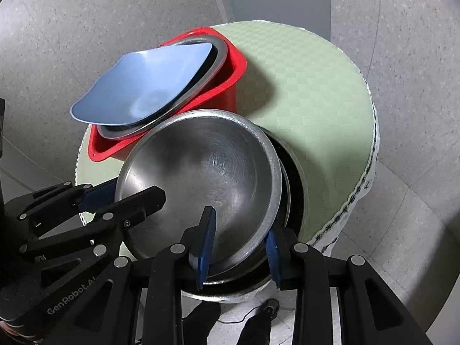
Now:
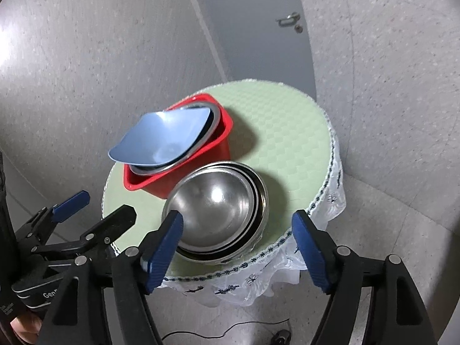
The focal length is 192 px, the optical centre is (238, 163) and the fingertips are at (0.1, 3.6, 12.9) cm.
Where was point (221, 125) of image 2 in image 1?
[228, 65]
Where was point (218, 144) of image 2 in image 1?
[223, 91]
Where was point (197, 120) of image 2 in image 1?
[193, 59]
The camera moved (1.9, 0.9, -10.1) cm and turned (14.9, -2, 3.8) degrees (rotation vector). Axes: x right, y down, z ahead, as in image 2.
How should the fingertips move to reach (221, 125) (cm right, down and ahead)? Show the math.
Match in image 1: (228, 65)
Lens distortion: too large to triangulate
Estimated depth: about 32.2 cm
Right of the camera = (x - centre x) * depth / focal length = (221 - 238) * 32.2 / 192 = -2.9 cm
Down from the camera = (y - centre y) * depth / focal length = (125 - 163) * 32.2 / 192 = -6.4 cm
Offset = (right, down, depth) - fingertips = (-2.9, -6.4, 32.2) - (0.1, 3.6, 12.9) = (-3.0, -10.0, 19.3) cm
Between the fingers? no
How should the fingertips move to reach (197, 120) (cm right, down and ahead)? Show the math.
Match in image 1: (193, 59)
Lens distortion: too large to triangulate
Estimated depth: about 35.5 cm
Right of the camera = (x - centre x) * depth / focal length = (197 - 238) * 35.5 / 192 = -7.6 cm
Down from the camera = (y - centre y) * depth / focal length = (120 - 163) * 35.5 / 192 = -8.0 cm
Offset = (right, down, depth) - fingertips = (-7.6, -8.0, 35.5) - (0.1, 3.6, 12.9) = (-7.7, -11.6, 22.6) cm
Between the fingers? no
